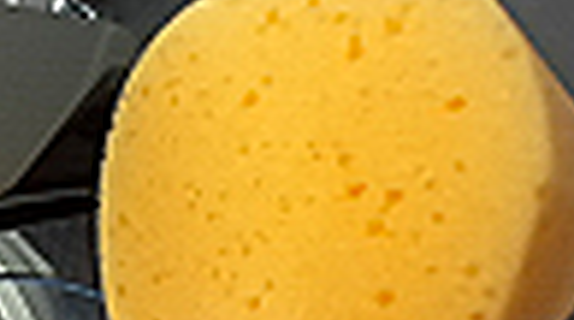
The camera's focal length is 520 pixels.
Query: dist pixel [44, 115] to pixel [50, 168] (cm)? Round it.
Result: 2 cm
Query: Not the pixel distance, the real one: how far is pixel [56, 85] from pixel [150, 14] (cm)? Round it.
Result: 46 cm
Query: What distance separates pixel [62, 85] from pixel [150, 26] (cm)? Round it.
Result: 45 cm
